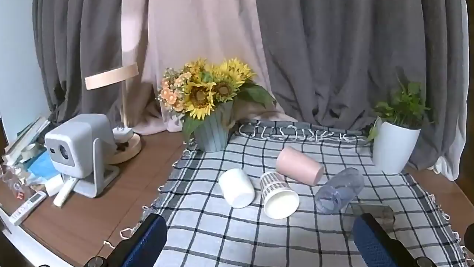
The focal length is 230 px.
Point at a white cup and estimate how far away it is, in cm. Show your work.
Position in the image: (237, 189)
Edges: (229, 169), (245, 206)
Span in pixels = √((245 − 229)² + (206 − 169)²) = 40 px
Real span ≈ 8.4 cm
Distance = focal length × real span ÷ span in pixels = 230 × 8.4 ÷ 40 = 48.3 cm
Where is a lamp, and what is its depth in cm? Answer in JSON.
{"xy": [123, 121], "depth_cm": 77.2}
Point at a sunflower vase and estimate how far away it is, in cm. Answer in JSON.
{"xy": [210, 129], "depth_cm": 63.5}
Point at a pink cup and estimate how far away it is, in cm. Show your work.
Position in the image: (298, 165)
Edges: (278, 156), (320, 178)
Span in pixels = √((320 − 278)² + (178 − 156)²) = 47 px
Real span ≈ 11.6 cm
Distance = focal length × real span ÷ span in pixels = 230 × 11.6 ÷ 47 = 56.8 cm
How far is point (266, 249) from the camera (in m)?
0.379
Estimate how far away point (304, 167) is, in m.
0.527
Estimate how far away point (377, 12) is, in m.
0.543
